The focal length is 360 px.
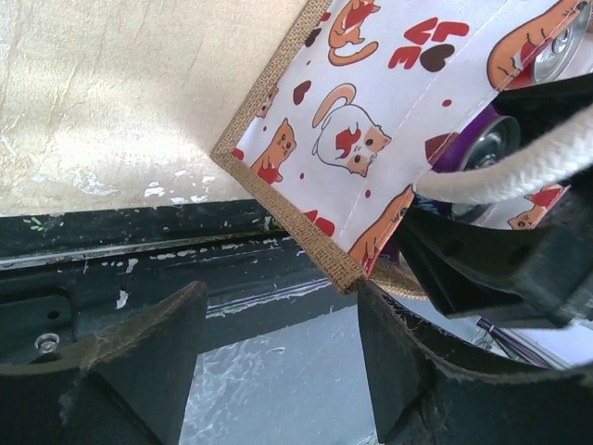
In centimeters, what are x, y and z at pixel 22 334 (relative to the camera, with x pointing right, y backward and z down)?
(-17.5, -22.4, 6.8)

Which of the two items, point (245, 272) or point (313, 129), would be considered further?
point (245, 272)

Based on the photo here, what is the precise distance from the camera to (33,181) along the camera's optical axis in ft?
0.632

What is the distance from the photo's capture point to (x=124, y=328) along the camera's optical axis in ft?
0.302

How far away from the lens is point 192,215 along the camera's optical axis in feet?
0.877

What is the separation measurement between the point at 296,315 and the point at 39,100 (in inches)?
11.33

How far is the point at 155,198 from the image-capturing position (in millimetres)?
238

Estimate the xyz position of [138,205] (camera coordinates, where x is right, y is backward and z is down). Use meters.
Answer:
(-0.105, -0.232, -0.013)

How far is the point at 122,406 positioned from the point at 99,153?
170mm

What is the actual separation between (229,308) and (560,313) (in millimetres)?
267

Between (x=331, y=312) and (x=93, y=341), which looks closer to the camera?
(x=93, y=341)

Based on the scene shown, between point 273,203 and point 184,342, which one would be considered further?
point 273,203

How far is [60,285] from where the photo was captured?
225mm

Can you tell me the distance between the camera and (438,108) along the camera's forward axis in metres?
0.145

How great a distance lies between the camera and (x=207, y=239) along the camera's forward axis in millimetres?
287

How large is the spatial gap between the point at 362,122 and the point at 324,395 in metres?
0.454

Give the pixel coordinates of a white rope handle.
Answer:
(519, 167)

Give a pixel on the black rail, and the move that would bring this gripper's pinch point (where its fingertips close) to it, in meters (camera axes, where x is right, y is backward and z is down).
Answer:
(111, 269), offset (-0.119, -0.092, 0.004)

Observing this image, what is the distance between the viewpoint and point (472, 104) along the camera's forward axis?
0.136 meters
